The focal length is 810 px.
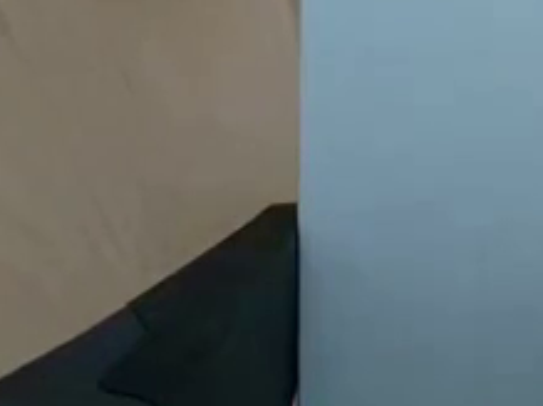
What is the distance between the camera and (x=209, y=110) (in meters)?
0.192

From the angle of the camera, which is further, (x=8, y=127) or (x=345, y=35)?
(x=8, y=127)

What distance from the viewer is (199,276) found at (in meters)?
0.089

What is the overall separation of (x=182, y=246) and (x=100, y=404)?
129mm

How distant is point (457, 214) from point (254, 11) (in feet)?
0.355

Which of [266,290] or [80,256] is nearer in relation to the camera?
[266,290]

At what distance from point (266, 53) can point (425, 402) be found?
4.44 inches

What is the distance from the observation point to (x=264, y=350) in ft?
0.287

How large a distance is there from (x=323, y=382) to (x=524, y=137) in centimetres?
3.8

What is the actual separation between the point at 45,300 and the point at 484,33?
131 millimetres

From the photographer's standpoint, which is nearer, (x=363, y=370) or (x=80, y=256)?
(x=363, y=370)

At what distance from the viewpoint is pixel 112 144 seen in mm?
194

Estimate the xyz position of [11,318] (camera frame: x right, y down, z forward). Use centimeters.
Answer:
(-5.7, 2.5, 19.8)

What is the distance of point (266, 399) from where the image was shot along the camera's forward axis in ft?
0.292

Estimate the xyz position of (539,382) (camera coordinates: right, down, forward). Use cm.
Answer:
(3.2, 2.2, 9.5)

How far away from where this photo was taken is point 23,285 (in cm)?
19.7

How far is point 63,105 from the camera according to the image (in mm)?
196

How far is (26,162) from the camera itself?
0.197 m

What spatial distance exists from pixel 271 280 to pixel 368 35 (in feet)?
0.113

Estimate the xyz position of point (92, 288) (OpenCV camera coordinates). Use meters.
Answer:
(-0.039, 0.019, 0.195)

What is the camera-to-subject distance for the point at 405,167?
0.100m
